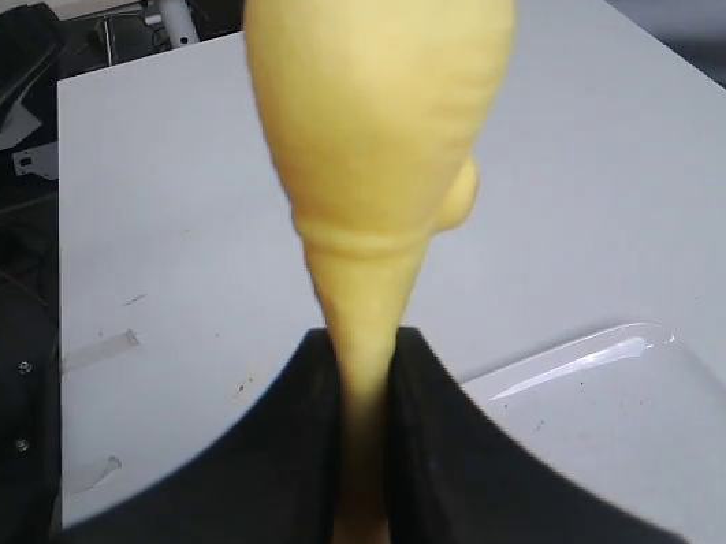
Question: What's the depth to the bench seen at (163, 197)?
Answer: About 688 mm

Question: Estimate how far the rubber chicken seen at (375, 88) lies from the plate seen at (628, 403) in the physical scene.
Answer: About 458 mm

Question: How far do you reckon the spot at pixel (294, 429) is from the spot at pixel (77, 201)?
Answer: About 691 mm

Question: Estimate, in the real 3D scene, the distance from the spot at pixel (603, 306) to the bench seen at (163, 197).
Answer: About 435 mm

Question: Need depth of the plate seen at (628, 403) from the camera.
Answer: About 488 mm

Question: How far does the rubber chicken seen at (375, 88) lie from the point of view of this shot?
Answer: About 85 mm

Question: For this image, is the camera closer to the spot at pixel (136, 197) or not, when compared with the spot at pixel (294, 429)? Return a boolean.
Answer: False

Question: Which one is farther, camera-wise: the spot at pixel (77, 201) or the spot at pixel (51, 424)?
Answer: The spot at pixel (77, 201)

